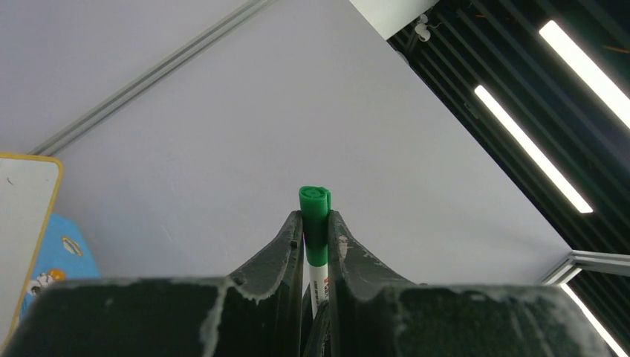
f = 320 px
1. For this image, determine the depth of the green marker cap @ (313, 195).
5.2 in
